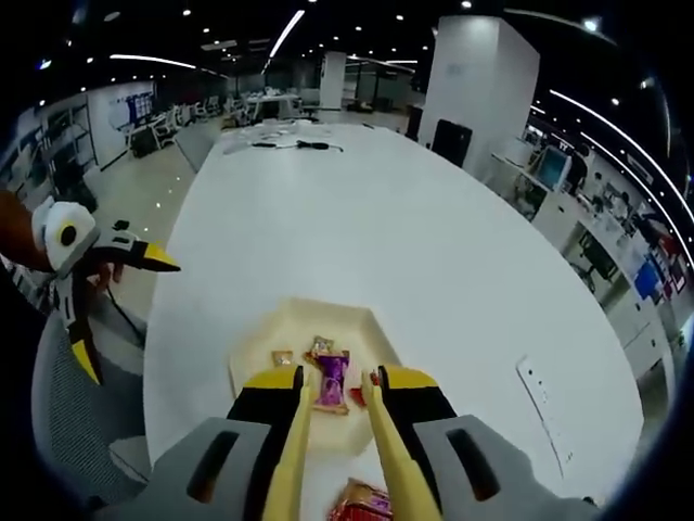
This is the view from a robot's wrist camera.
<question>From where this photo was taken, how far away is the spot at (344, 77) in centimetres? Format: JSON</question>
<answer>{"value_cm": 445.9}</answer>
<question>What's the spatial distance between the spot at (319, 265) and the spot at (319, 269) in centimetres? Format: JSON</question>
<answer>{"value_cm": 1.0}</answer>
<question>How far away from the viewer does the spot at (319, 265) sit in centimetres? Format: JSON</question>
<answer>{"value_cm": 40.7}</answer>
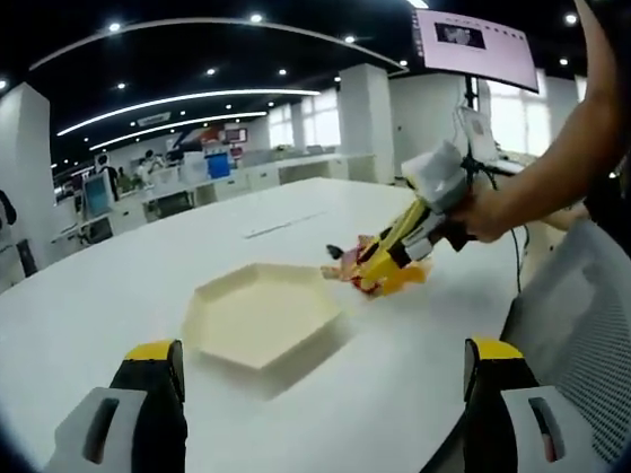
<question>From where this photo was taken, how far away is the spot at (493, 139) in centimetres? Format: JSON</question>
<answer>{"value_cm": 88.5}</answer>
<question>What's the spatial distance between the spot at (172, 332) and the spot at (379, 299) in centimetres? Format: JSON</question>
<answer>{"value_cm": 31.0}</answer>
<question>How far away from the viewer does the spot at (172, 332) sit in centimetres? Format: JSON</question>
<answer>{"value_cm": 28.2}</answer>
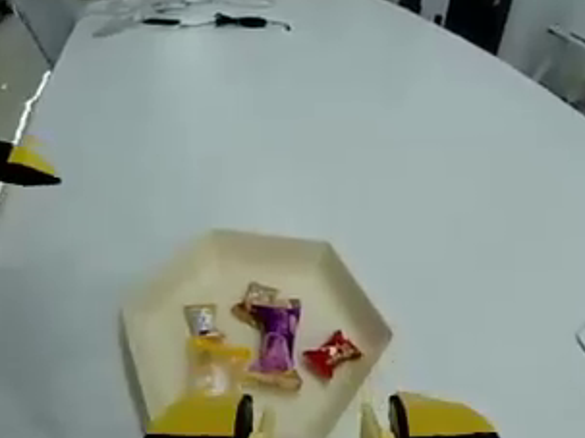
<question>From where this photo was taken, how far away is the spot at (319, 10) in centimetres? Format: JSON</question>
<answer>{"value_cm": 120.7}</answer>
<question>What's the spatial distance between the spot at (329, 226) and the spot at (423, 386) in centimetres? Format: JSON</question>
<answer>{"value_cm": 20.5}</answer>
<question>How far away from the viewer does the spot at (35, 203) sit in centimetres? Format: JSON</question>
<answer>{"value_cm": 44.1}</answer>
